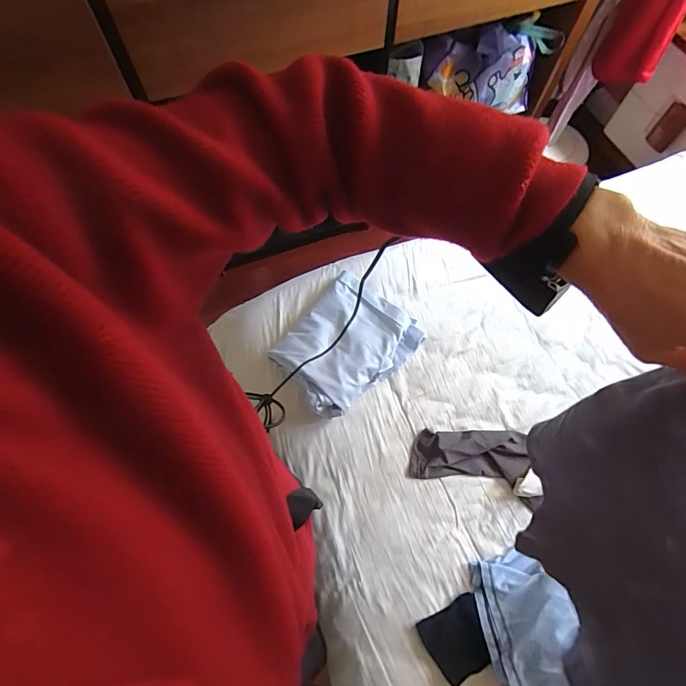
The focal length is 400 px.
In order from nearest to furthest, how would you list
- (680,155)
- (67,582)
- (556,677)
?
(67,582), (556,677), (680,155)

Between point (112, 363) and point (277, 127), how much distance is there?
0.544 feet

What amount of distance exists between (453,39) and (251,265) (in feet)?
3.440

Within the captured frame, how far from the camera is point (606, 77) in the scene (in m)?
1.500

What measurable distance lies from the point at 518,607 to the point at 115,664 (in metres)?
0.701

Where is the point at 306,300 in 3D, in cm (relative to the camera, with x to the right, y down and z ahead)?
(-8.5, -9.8, 94.0)

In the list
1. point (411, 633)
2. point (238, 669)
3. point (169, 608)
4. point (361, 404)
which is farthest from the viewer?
point (361, 404)

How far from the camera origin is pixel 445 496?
776 mm

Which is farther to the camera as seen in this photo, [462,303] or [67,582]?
[462,303]

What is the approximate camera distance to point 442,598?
701 millimetres

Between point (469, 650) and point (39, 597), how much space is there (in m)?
0.731

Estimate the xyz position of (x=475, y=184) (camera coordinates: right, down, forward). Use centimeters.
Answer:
(8.2, -9.9, 25.1)

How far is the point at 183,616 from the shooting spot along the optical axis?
0.199 m

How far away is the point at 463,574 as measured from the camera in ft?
2.351

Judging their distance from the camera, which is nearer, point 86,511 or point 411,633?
point 86,511

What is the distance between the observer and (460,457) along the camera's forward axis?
78.9cm

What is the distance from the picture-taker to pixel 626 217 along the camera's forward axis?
23.0 centimetres

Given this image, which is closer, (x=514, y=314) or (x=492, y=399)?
(x=492, y=399)

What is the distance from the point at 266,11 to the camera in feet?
2.944

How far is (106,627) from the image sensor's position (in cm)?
16.7

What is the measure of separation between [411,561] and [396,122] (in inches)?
28.28

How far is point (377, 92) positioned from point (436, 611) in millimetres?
769

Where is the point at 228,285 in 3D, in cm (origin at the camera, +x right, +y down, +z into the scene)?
(-48.1, -24.2, 170.2)
